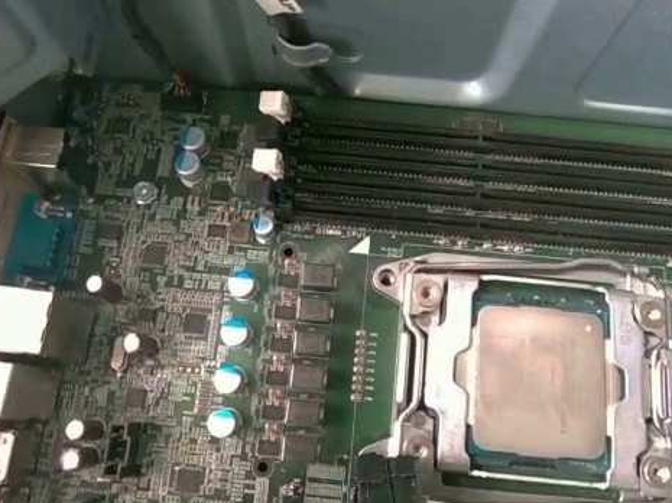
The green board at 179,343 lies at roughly 17.8 cm from the camera.
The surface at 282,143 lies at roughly 17.9 cm from the camera.
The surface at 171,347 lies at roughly 17.8 cm from the camera.
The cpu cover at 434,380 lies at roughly 16.8 cm from the camera.
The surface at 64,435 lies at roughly 16.9 cm from the camera.
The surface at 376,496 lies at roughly 12.8 cm from the camera.
